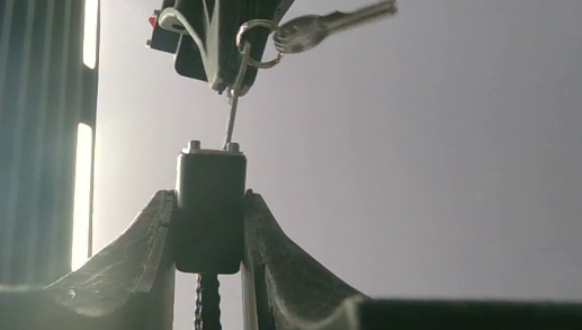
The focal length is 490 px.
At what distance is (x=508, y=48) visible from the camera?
2.697 ft

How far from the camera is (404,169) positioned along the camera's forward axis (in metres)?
0.81

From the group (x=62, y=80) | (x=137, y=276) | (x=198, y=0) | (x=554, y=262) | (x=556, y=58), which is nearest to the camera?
(x=137, y=276)

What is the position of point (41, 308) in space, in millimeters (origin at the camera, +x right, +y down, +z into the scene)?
(-17, 10, 31)

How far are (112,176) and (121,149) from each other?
0.187 ft

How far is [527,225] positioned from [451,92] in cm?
22.8

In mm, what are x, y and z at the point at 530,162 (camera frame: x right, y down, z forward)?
(347, -5, 772)

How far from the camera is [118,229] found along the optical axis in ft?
2.94

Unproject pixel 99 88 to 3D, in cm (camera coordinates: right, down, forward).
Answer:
(-41.2, -16.5, 99.6)

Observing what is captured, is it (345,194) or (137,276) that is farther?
(345,194)

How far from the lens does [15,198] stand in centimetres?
233.4

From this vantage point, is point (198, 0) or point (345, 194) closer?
point (198, 0)

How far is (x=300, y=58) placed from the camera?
0.90 metres

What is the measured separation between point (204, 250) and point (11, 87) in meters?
2.76

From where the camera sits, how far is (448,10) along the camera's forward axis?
0.86m

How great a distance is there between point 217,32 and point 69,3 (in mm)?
3350

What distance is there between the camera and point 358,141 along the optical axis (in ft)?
2.74

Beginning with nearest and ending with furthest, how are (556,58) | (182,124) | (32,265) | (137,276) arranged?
1. (137,276)
2. (556,58)
3. (182,124)
4. (32,265)

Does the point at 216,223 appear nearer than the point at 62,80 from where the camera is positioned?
Yes

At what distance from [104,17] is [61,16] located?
2211 mm

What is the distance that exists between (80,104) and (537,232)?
285.1cm

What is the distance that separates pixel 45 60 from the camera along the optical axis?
8.851 ft

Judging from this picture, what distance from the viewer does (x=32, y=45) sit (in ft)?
8.54
